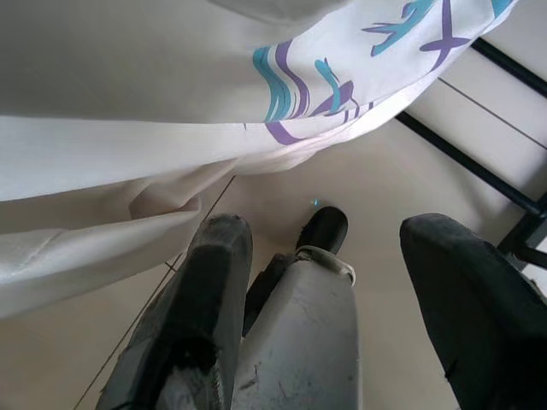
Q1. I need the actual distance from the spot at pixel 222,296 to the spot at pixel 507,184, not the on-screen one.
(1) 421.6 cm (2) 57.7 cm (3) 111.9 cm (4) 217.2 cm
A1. (2) 57.7 cm

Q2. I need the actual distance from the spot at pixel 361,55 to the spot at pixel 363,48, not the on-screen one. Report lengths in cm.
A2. 0.4 cm

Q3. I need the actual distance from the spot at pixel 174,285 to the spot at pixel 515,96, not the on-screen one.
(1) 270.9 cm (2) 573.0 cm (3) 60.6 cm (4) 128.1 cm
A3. (3) 60.6 cm

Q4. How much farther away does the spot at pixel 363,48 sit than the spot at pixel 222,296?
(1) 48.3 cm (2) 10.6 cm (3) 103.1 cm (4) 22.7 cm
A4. (2) 10.6 cm

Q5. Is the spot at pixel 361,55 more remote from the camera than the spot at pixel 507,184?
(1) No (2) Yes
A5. (1) No

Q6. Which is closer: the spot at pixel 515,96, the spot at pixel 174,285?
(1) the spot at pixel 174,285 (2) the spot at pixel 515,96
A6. (1) the spot at pixel 174,285

